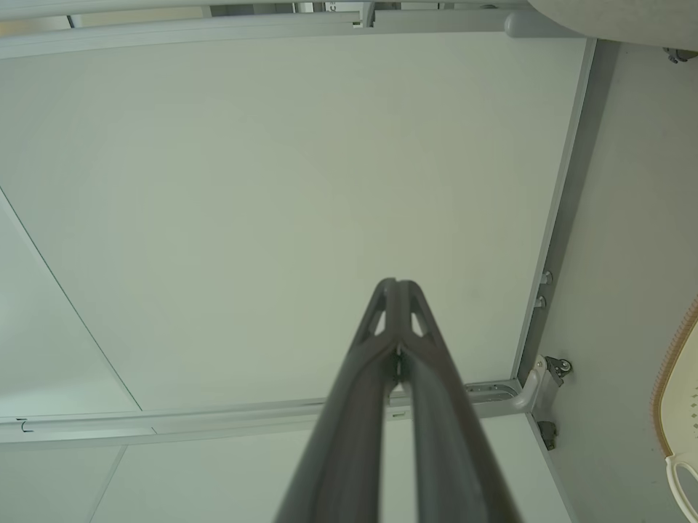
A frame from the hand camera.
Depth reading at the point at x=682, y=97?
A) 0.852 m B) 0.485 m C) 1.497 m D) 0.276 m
B
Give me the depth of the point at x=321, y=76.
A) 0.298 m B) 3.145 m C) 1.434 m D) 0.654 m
D
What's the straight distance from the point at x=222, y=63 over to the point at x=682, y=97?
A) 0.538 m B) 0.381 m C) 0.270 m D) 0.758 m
D
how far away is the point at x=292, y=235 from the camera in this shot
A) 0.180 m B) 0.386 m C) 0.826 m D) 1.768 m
C
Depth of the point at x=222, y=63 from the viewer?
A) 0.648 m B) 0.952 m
A
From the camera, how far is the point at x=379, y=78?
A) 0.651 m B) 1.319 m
A
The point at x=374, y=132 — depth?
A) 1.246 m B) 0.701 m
B
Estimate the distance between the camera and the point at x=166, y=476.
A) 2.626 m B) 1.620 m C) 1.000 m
C
